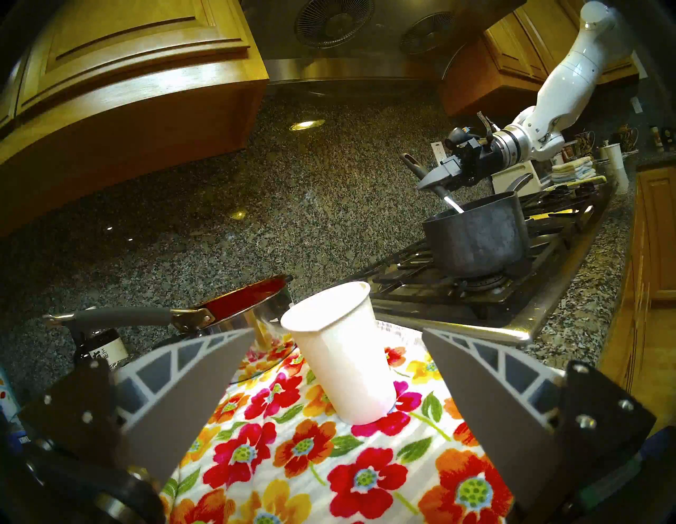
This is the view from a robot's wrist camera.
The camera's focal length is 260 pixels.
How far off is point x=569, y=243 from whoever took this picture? About 0.379 meters.
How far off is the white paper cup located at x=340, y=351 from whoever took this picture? About 0.190 meters.
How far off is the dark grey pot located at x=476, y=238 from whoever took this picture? About 0.330 meters.
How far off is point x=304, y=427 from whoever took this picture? About 0.234 meters.
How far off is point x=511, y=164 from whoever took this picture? About 0.449 meters.
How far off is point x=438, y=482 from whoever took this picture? About 0.134 meters.
